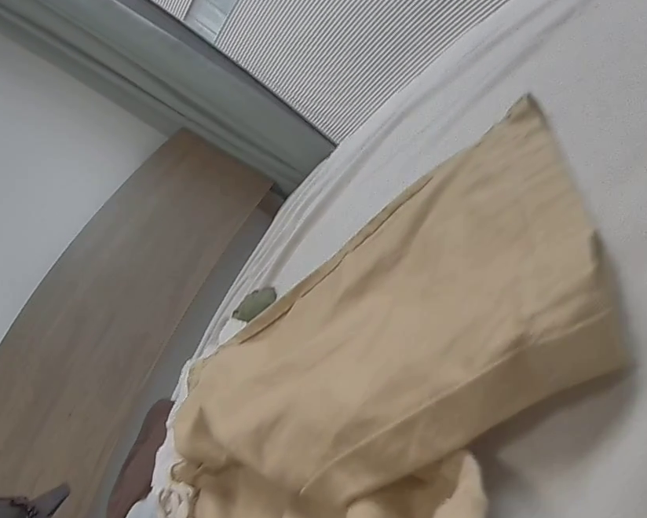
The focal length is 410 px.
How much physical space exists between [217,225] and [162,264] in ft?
0.748

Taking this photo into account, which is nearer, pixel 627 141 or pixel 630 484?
pixel 630 484

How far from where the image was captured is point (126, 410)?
1.008 meters

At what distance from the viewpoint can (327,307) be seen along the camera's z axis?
298 millimetres

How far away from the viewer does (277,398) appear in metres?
0.189

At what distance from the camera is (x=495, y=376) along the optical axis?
0.095 meters

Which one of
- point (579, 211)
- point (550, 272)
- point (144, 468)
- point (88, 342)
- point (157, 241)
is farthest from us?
point (157, 241)

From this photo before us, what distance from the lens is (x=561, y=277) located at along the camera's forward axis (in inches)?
4.16

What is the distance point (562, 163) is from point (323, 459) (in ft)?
0.565

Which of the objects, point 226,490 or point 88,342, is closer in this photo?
point 226,490

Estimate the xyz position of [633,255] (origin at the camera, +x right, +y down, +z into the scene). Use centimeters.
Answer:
(9.8, -0.7, 10.9)

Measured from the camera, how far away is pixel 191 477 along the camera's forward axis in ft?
1.231

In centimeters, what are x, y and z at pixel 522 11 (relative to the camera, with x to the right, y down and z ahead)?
(27.8, -41.5, 58.5)

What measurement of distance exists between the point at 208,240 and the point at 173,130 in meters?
0.487

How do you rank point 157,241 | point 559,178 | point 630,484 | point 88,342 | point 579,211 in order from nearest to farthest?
point 630,484, point 579,211, point 559,178, point 88,342, point 157,241

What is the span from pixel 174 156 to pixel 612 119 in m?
1.459

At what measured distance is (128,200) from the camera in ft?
4.290

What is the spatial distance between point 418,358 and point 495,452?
3.8 cm

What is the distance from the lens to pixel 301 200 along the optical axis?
1.157 meters

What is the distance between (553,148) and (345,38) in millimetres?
1206

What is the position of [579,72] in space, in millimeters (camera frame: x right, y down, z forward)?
(159, -138, 242)

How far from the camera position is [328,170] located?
3.456ft
